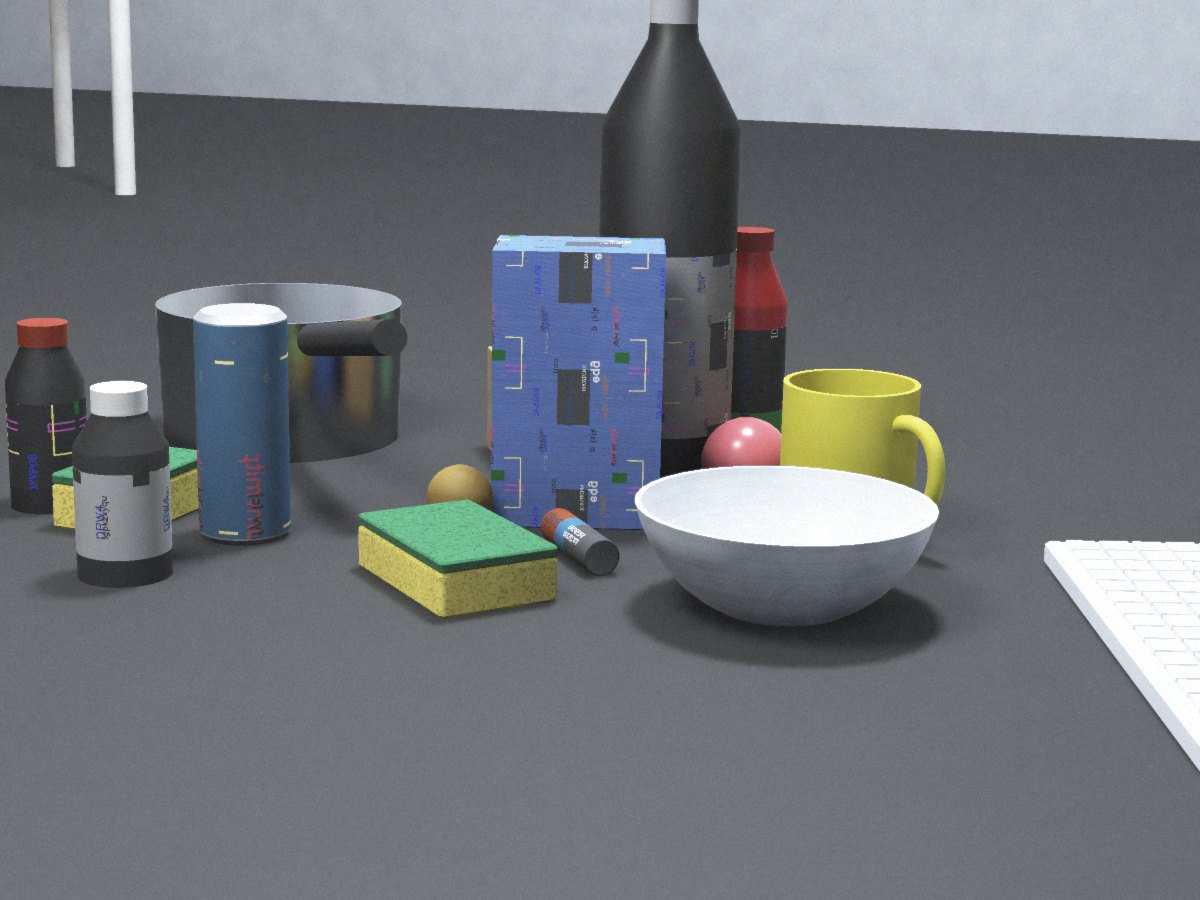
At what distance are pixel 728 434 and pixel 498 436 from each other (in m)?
0.147

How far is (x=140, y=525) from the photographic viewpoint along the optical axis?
109.6cm

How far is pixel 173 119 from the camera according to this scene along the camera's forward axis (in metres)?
3.978

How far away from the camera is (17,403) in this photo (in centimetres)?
122.4

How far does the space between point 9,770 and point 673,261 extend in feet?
1.833

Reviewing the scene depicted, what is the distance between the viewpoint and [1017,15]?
4.017 m

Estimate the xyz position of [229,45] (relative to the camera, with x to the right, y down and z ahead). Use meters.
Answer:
(-0.830, -0.906, 4.577)

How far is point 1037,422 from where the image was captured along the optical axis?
153.4 cm

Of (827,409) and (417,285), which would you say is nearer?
(827,409)

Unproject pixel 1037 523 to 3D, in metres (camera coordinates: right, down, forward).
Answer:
(0.270, 0.045, 1.261)

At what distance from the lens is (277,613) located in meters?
1.063

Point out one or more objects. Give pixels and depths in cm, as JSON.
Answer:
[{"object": "bowl", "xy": [785, 518], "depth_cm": 115.0}]

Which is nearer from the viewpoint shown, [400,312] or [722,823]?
[722,823]

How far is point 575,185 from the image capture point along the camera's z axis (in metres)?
3.006

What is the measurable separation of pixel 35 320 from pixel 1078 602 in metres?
0.636

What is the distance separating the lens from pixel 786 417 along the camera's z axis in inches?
47.55

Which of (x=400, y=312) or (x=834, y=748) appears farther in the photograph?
(x=400, y=312)

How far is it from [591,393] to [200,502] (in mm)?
237
